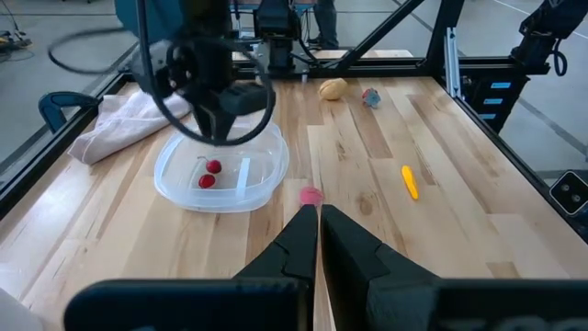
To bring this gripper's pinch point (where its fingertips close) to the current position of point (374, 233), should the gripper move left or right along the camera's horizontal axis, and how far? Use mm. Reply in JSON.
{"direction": "right", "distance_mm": 86}

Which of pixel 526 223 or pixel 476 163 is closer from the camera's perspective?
pixel 526 223

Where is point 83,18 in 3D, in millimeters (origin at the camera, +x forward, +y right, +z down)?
(4100, -2969, -2085)

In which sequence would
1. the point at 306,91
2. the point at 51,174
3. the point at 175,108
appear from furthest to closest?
the point at 306,91 > the point at 175,108 > the point at 51,174

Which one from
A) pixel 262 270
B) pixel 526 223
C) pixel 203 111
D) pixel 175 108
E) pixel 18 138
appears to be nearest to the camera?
pixel 262 270

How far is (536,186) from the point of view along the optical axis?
16.78 inches

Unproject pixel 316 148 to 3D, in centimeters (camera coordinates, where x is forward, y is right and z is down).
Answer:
(49.7, 3.4, -3.3)

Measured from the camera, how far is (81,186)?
1.395 feet

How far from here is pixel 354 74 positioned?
2.317 ft

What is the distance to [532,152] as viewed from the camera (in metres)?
1.978

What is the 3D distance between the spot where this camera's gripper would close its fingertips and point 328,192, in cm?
31.2

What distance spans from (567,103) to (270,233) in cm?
318.3

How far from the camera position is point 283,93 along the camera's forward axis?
0.649 meters

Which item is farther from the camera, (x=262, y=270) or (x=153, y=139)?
(x=153, y=139)

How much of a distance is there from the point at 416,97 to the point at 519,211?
326 mm

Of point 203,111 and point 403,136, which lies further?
point 403,136

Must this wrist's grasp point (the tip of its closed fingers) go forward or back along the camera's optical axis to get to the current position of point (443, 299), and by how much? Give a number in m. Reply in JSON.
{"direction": "back", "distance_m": 0.073}

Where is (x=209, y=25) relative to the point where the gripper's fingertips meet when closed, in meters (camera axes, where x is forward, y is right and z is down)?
(0.175, -0.093, -0.157)

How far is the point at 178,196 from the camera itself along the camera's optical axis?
1.280 ft

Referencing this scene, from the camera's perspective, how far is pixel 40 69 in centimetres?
295.3

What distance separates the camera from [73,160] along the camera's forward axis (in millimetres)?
467

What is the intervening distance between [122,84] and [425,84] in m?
0.696

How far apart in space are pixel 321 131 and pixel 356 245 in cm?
47.1

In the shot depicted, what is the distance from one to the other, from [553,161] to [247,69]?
215.2 centimetres

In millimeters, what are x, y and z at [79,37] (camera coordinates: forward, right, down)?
(3672, -2705, -1637)

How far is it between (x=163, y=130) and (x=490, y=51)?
3185 millimetres

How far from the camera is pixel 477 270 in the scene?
32.6 cm
